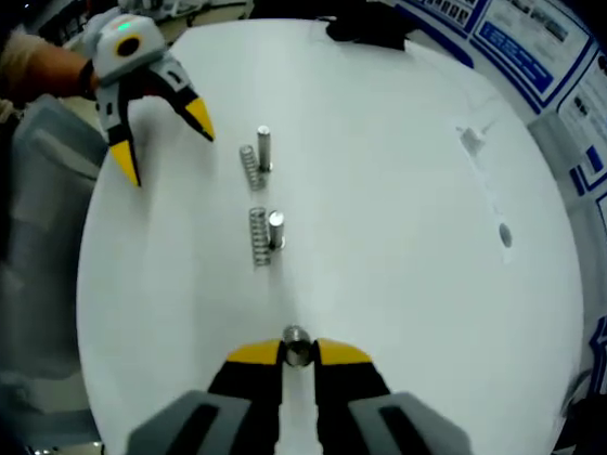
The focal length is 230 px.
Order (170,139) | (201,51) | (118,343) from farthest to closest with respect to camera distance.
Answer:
1. (201,51)
2. (170,139)
3. (118,343)

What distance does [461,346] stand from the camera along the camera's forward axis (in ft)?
0.614

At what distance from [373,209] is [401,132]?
149 mm

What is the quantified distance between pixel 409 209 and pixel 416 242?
1.54 inches

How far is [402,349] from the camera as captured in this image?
0.183 metres

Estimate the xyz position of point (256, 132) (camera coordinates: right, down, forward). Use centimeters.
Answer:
(-5.7, -11.5, 25.6)

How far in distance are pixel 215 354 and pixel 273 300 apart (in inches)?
2.85

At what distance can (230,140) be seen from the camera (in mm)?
247

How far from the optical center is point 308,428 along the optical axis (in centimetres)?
14.6

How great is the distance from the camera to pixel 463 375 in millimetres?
174

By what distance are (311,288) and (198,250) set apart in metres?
0.109

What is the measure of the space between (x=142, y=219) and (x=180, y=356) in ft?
0.474

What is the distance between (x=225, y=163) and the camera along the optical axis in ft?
0.770

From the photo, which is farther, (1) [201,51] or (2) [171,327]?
(1) [201,51]

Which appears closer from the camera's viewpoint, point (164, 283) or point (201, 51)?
point (164, 283)

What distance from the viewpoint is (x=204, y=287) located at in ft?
0.605

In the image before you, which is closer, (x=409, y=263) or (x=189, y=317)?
(x=189, y=317)

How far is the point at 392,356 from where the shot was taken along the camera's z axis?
7.06 inches

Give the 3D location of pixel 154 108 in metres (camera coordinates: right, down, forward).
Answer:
(-0.227, -0.185, 0.261)

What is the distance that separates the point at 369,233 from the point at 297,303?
99 millimetres

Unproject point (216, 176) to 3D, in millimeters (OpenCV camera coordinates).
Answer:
(-93, -55, 227)

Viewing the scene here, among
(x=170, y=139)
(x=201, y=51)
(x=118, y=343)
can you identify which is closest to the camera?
(x=118, y=343)

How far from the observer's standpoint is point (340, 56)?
36.7cm
